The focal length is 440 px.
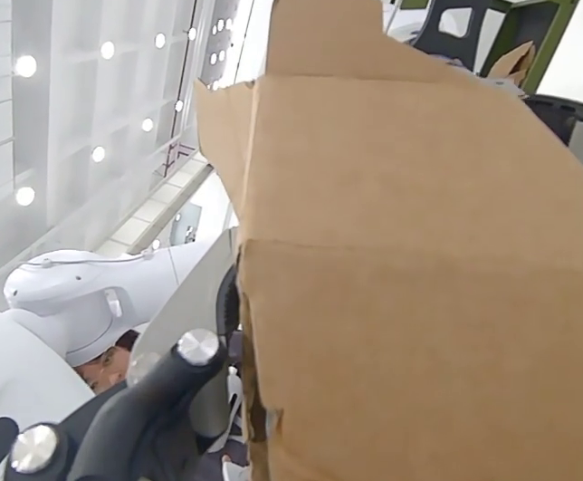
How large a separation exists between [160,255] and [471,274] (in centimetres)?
52.3

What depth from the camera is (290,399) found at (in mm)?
68

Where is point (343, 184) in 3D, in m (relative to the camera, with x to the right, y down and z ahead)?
(0.011, -0.013, 0.096)

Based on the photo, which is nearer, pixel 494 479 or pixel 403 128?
pixel 494 479

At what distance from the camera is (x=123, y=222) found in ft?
21.507

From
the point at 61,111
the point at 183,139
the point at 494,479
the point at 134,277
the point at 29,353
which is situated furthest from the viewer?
the point at 183,139

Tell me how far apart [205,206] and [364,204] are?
6813 millimetres

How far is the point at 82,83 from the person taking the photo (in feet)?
17.053

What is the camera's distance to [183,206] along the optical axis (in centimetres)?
672.1

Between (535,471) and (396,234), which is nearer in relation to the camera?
(535,471)

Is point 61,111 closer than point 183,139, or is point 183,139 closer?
point 61,111

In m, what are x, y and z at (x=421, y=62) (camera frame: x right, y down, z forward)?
(0.038, -0.053, 0.127)

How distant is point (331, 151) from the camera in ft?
0.340

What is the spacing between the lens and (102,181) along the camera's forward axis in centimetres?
608.7

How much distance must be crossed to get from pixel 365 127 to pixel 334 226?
0.120 ft

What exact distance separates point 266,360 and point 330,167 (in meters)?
0.048

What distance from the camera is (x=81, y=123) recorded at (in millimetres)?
5376

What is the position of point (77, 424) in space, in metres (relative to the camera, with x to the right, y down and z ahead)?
(-0.040, 0.034, 0.078)

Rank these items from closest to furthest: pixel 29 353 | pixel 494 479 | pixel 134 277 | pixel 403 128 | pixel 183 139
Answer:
pixel 494 479, pixel 403 128, pixel 29 353, pixel 134 277, pixel 183 139

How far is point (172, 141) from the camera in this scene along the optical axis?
7173 mm

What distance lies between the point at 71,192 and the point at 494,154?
20.591ft

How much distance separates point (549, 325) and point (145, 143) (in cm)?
722.3

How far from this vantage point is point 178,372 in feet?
0.254
